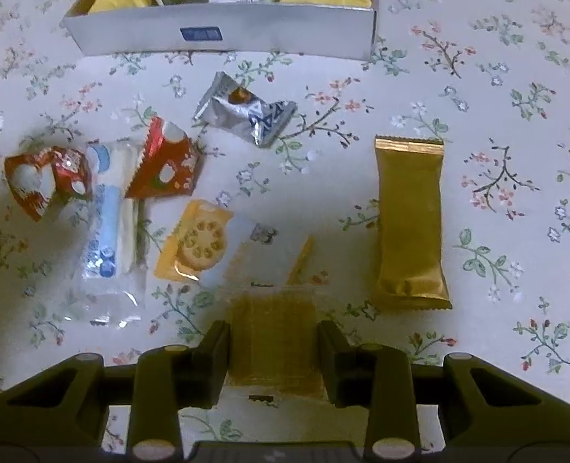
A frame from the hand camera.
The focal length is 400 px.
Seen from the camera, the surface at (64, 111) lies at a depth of 28 cm.
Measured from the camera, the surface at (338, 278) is 21 cm away.
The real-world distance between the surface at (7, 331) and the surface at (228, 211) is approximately 17 cm.
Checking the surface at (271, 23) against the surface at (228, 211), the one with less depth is the surface at (228, 211).
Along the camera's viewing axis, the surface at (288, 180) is 23 cm out.
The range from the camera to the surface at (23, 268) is 23 cm.
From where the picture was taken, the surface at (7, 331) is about 21 cm away.
